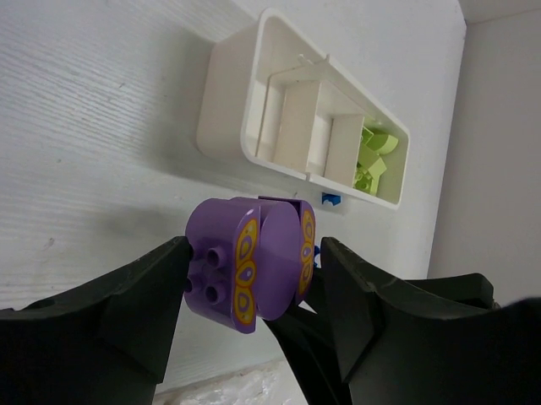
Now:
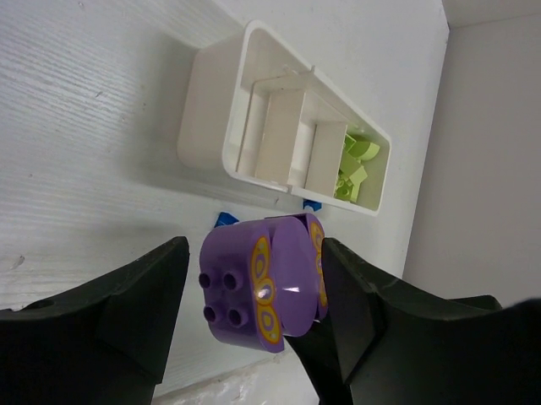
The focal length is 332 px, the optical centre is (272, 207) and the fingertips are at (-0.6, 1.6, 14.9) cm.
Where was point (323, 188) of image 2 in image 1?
[341, 178]
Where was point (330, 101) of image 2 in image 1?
[346, 92]
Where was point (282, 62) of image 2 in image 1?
[297, 51]
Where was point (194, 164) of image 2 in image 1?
[214, 153]
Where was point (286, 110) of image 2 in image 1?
[302, 102]
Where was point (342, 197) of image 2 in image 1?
[361, 190]
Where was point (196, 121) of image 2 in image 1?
[214, 111]
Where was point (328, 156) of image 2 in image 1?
[346, 149]
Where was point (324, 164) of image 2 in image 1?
[341, 157]
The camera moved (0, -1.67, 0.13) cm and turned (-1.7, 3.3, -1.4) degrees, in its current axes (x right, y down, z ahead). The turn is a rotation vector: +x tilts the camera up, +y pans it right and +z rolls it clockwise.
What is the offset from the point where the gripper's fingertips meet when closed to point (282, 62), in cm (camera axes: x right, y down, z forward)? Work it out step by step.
In image 1: (297, 51)
Lens distortion: small
Corrected for the turn = (297, 51) rotated by (1.7, -3.3, 1.4) degrees = (282, 40)
Parallax in y = 40 - 62 = -22 px
Pixels from centre = 40 - 207 = -167 px
Depth = (focal length * move down - pixels from centre * move ahead) / parallax = (332 * (-1.67) - (-167) * 0.13) / (-22) = (-554.44 - (-21.71)) / (-22) = -532.73 / (-22) = 24.2 cm
Right of the camera = (x - centre x) * depth / focal length = (282 - 272) * 24.2 / 332 = 0.7 cm
Down from the camera = (y - centre y) * depth / focal length = (62 - 207) * 24.2 / 332 = -10.6 cm
Offset = (right, down, depth) - fingertips = (0.7, -10.6, 24.2) - (-0.6, 1.6, 14.9) = (1.3, -12.2, 9.3) cm
Would closing now pinch that exact spot? no
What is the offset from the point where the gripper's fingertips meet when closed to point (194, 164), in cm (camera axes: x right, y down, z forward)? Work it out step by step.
In image 1: (214, 153)
Lens distortion: small
Corrected for the turn = (214, 153) rotated by (1.7, -3.3, 1.4) degrees = (195, 140)
Parallax in y = 140 - 164 = -24 px
Pixels from centre = 140 - 207 = -67 px
Depth = (focal length * move down - pixels from centre * move ahead) / parallax = (332 * (-1.67) - (-67) * 0.13) / (-24) = (-554.44 - (-8.71)) / (-24) = -545.73 / (-24) = 22.7 cm
Right of the camera = (x - centre x) * depth / focal length = (194 - 272) * 22.7 / 332 = -5.3 cm
Down from the camera = (y - centre y) * depth / focal length = (164 - 207) * 22.7 / 332 = -2.9 cm
Offset = (right, down, depth) - fingertips = (-5.3, -2.9, 22.7) - (-0.6, 1.6, 14.9) = (-4.7, -4.5, 7.8) cm
Would closing now pinch that exact spot? no
